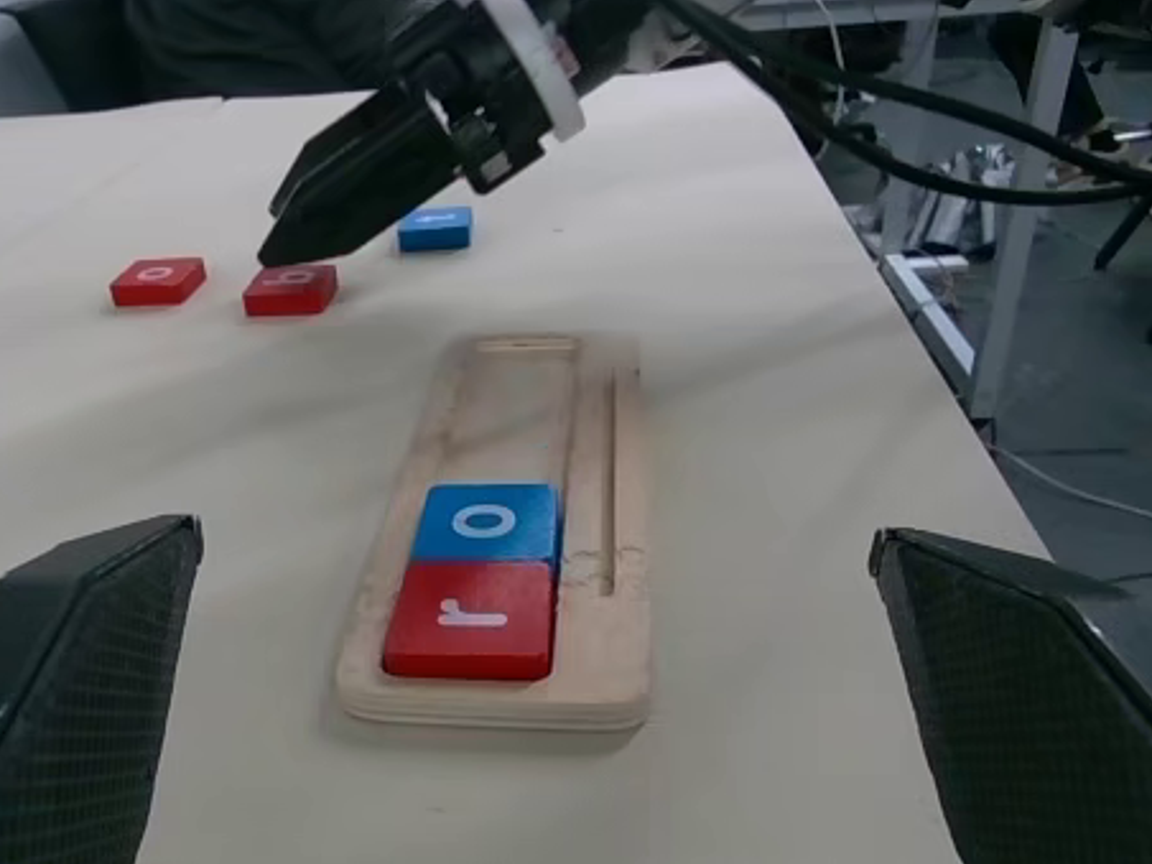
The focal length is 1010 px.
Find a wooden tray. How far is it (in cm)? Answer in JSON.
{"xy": [526, 406], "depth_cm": 26.8}
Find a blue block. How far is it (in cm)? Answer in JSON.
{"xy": [470, 521], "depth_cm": 21.4}
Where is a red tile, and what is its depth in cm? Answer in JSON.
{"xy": [470, 618], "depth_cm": 18.8}
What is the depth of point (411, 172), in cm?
30.7
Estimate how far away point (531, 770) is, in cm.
17.1
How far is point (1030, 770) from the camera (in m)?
0.074
